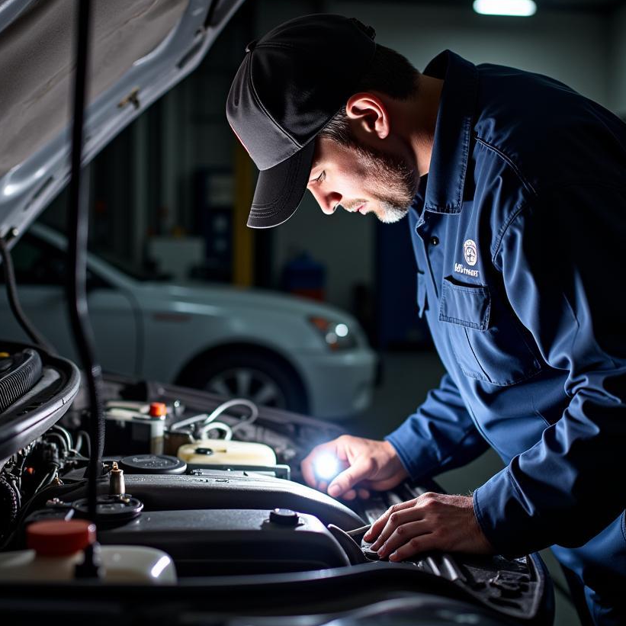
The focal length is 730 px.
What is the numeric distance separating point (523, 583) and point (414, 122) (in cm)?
82

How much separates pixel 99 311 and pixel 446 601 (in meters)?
3.31

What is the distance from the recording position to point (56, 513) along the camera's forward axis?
43.4 inches

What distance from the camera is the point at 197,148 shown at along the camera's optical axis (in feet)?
32.7

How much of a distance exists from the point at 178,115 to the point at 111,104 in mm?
8103

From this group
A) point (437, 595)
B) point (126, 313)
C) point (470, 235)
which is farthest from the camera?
point (126, 313)

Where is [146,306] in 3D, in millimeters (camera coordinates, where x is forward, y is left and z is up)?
(3923, 903, 33)

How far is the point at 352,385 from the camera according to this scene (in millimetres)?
4142

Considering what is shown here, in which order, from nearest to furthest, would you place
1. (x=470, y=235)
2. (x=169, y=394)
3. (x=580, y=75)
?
(x=470, y=235) → (x=169, y=394) → (x=580, y=75)

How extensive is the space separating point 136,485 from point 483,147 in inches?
31.9

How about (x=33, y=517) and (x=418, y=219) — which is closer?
(x=33, y=517)

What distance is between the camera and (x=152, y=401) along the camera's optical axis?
204 cm

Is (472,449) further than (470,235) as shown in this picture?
Yes

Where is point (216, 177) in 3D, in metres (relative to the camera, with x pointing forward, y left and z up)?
(9.42, 1.25, 1.76)

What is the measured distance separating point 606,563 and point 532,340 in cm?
42

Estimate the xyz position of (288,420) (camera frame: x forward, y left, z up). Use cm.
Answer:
(197, 7, -29)

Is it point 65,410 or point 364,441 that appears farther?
point 364,441

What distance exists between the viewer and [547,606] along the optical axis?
3.29 feet

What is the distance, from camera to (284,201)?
4.71 ft

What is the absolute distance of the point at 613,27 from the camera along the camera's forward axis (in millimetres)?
9292

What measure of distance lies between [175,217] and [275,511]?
8.90 metres

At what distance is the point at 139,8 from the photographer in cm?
154

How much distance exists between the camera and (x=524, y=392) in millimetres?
1256
